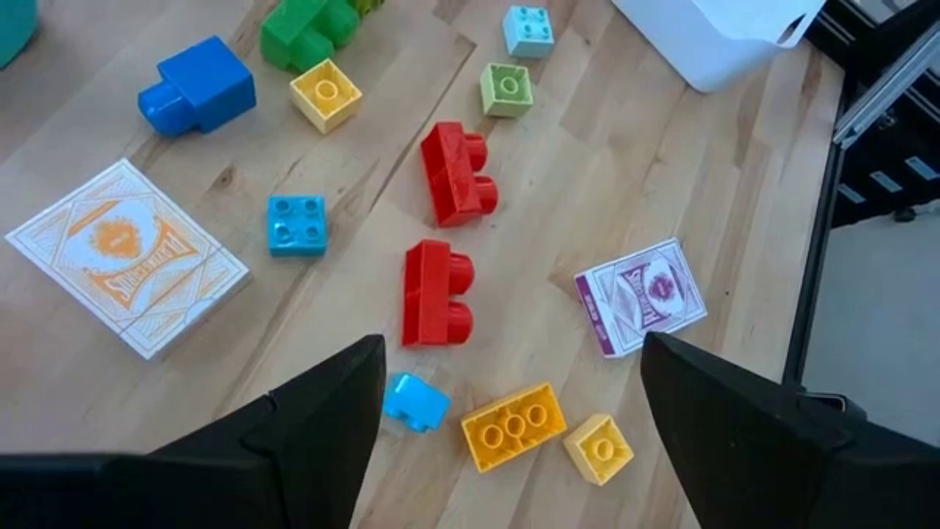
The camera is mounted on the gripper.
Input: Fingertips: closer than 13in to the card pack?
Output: yes
